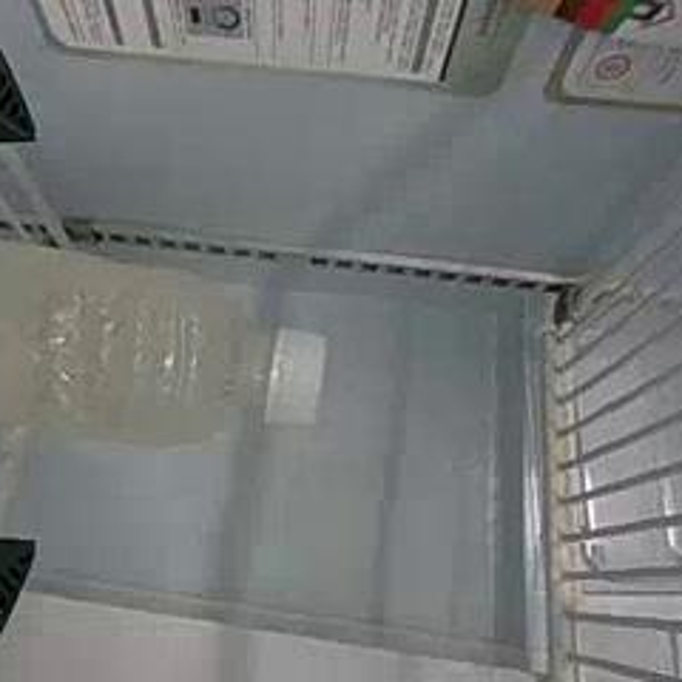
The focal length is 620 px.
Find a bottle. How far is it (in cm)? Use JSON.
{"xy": [1, 333], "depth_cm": 17.6}
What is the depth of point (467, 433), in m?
0.338
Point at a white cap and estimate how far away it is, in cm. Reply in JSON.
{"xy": [296, 356], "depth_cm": 18.6}
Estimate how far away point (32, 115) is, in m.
0.263
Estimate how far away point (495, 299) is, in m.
0.344
